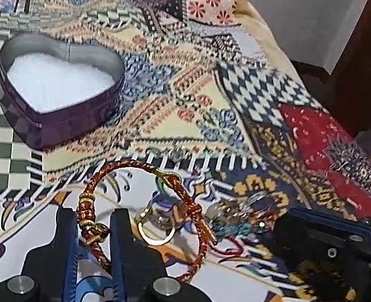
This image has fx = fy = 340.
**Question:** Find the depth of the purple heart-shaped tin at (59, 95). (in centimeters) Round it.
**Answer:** Close to 23 centimeters.

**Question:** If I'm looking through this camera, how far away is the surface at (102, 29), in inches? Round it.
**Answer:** Looks like 14 inches.

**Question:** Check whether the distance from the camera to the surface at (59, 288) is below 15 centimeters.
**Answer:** yes

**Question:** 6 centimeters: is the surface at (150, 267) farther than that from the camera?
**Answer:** yes

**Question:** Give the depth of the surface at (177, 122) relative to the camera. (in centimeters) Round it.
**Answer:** Approximately 24 centimeters.

